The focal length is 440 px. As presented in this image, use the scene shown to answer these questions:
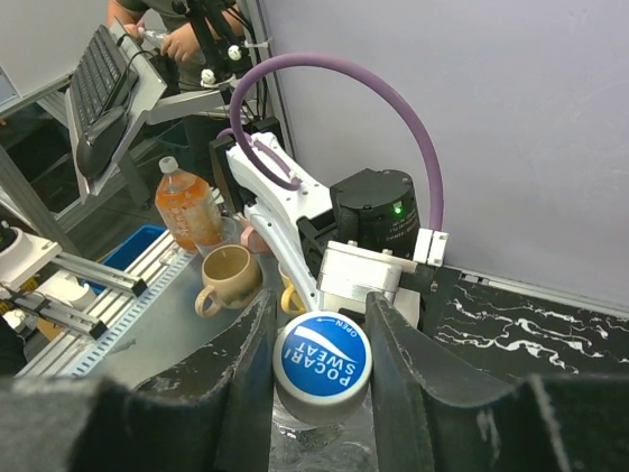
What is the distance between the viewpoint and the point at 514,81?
1.868ft

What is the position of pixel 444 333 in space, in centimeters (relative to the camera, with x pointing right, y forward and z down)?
(20.5, 68.3, 15.4)

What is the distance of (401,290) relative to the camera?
0.238 m

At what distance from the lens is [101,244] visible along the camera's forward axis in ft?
7.579

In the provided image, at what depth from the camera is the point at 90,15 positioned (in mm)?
2103

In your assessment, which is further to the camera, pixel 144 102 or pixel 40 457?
pixel 144 102

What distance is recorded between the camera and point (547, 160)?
0.614 m

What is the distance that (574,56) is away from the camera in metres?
0.517

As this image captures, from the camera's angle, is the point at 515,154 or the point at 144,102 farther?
the point at 515,154

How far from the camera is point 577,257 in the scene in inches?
27.13

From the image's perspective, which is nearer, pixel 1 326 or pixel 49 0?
pixel 1 326

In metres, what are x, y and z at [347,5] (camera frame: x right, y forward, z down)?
(0.046, 0.616, -0.325)

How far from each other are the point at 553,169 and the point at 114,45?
0.710 m

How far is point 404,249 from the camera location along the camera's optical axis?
1.035 feet

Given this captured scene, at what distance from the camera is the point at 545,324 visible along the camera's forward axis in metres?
0.663

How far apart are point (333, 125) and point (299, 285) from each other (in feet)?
1.069

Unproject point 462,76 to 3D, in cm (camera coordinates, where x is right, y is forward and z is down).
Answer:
(20.5, 60.0, -22.0)

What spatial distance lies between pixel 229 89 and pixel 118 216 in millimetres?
1961

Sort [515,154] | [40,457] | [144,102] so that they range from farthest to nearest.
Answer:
[515,154]
[144,102]
[40,457]

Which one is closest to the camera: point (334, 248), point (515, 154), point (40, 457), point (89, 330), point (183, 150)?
point (40, 457)

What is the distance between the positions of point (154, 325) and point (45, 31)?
1.813 m

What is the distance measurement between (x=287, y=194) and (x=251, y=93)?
0.366 m

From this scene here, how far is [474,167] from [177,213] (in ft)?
1.776
